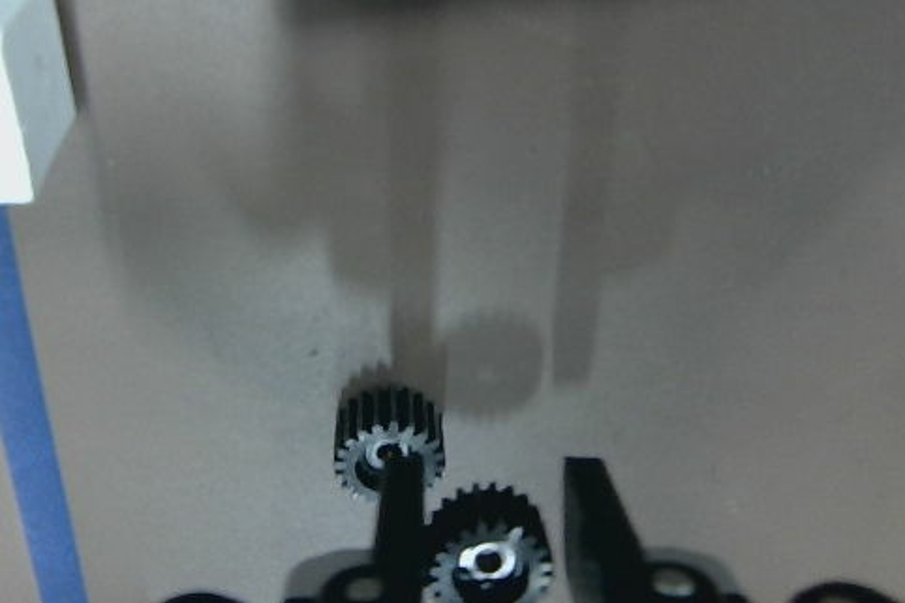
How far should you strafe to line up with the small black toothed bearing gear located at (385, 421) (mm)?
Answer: 20 millimeters left
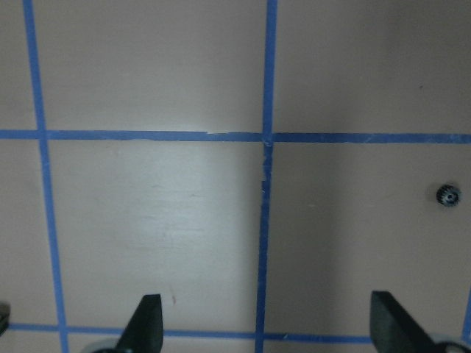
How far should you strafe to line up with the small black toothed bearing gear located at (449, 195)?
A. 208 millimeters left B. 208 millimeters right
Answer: B
